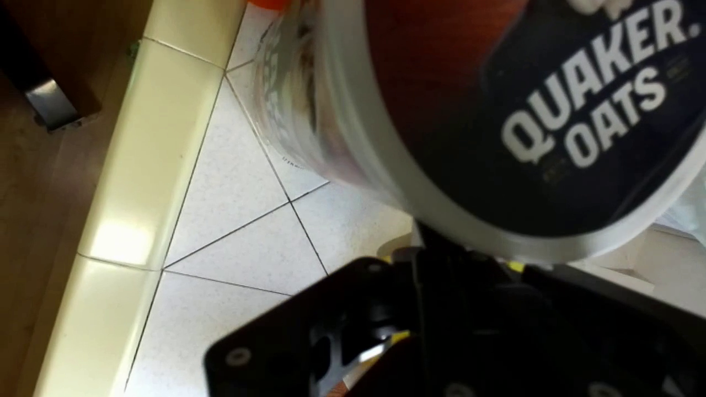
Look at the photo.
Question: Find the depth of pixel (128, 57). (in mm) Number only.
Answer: 1024

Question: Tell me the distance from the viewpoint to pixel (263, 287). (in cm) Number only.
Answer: 33.2

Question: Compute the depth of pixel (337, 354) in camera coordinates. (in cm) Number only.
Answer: 10.8

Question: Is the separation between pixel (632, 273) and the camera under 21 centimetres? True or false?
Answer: False

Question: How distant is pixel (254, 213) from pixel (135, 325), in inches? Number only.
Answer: 4.6

